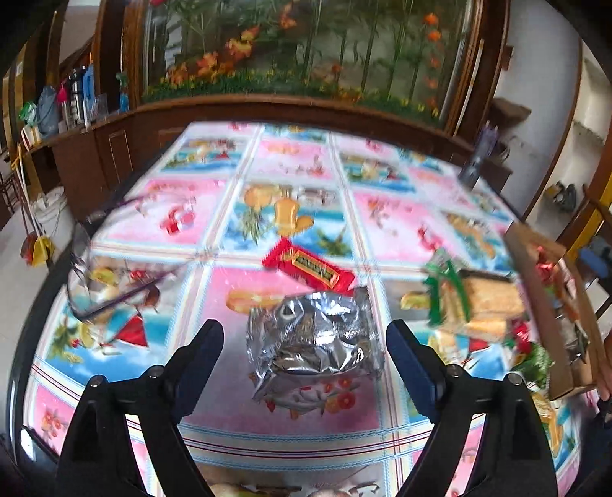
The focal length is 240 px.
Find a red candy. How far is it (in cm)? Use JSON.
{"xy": [298, 263], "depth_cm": 18.2}
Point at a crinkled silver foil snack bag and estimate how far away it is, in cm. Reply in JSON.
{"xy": [317, 337], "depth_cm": 13.5}
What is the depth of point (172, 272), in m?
0.178
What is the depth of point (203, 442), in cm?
9.7
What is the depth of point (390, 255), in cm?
23.0
